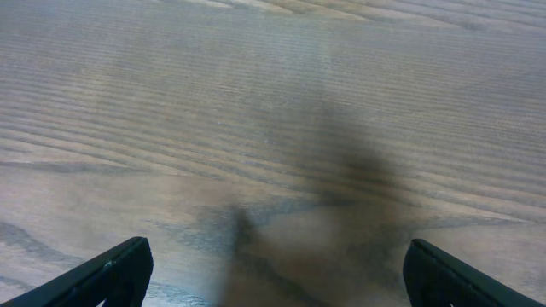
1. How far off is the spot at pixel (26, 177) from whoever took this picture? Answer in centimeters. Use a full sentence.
The camera sees the spot at pixel (26, 177) at a depth of 19.5 centimeters.
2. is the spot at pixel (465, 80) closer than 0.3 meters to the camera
Yes
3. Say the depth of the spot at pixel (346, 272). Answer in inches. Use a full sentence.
From the viewpoint of this photo, the spot at pixel (346, 272) is 6.4 inches away.
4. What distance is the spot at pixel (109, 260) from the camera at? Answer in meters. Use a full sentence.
Seen from the camera, the spot at pixel (109, 260) lies at a depth of 0.074 meters.
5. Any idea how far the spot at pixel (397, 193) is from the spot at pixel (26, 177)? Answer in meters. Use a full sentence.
The spot at pixel (397, 193) and the spot at pixel (26, 177) are 0.259 meters apart.
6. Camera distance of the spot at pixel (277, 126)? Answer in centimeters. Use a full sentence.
The camera sees the spot at pixel (277, 126) at a depth of 21.0 centimeters.
